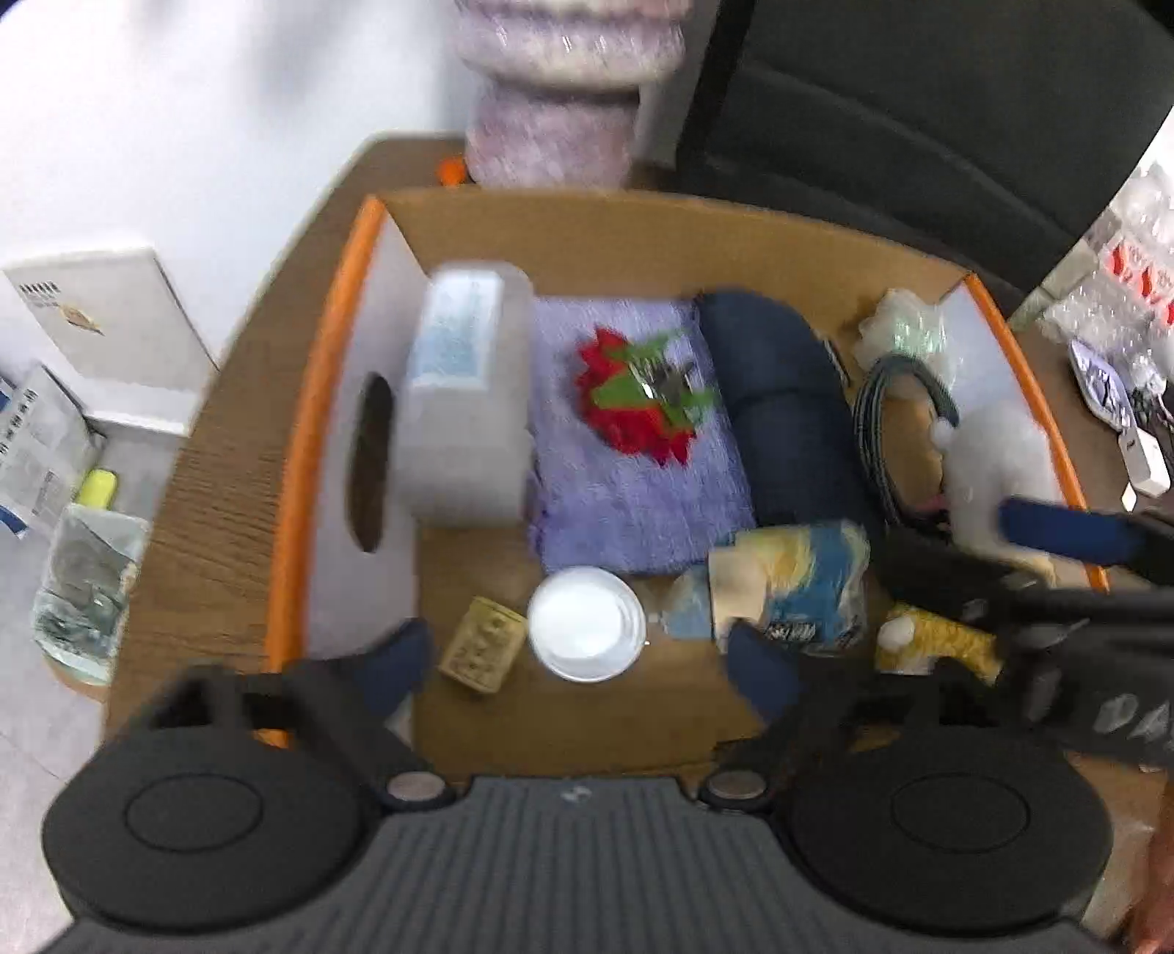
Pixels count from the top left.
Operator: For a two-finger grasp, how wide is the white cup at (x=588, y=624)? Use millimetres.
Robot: Roughly 43 millimetres
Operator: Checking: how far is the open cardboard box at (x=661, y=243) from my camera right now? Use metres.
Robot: Roughly 0.237 metres
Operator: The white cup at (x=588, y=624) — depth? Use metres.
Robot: Roughly 0.191 metres
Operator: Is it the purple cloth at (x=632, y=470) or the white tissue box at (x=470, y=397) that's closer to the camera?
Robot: The white tissue box
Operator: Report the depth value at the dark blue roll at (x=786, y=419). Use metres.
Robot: Roughly 0.212 metres
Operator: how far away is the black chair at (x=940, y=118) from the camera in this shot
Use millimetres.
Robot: Roughly 200 millimetres
